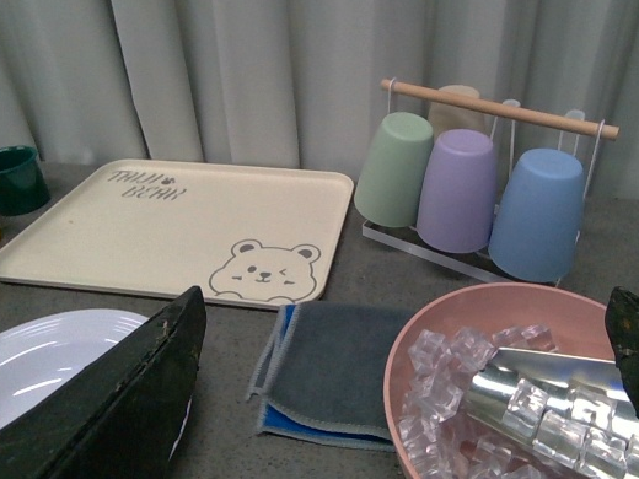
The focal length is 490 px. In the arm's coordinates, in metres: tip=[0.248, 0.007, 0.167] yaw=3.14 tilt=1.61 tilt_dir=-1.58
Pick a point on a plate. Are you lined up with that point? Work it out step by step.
Plate: at (15, 369)
Going straight down, the gripper lands: below the picture
Offset right in the picture ≈ -0.302 m
Offset up in the picture ≈ 0.214 m
Picture right, in the arm's axes = (cos(yaw), sin(yaw)) = (cos(3.14), sin(3.14)) = (-1.000, 0.002)
Picture up, in the arm's axes = (-sin(yaw), cos(yaw)) = (-0.002, -1.000)
Move = offset right × picture right + offset up × picture up = -0.302 × (-1.000, 0.002) + 0.214 × (-0.002, -1.000) = (0.302, -0.215) m
Goal = tip + move = (0.248, 0.007) + (0.302, -0.215) = (0.550, -0.208) m
Length of the move = √(0.302² + (-0.215)²) = 0.371 m
Lined up (within 0.02 m)? 0.371 ≥ 0.02, so no
